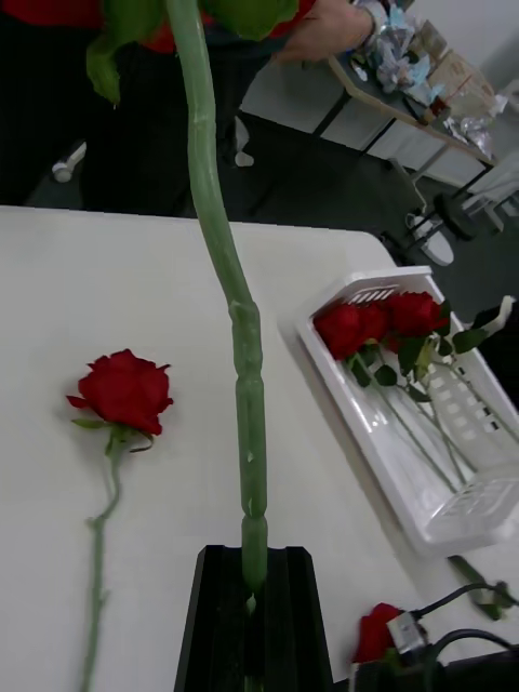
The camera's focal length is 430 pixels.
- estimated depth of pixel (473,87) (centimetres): 226.6
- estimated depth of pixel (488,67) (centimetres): 292.8
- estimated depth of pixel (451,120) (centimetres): 238.5
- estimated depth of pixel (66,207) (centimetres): 145.0
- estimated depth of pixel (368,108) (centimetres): 298.3
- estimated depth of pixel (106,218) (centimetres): 52.8
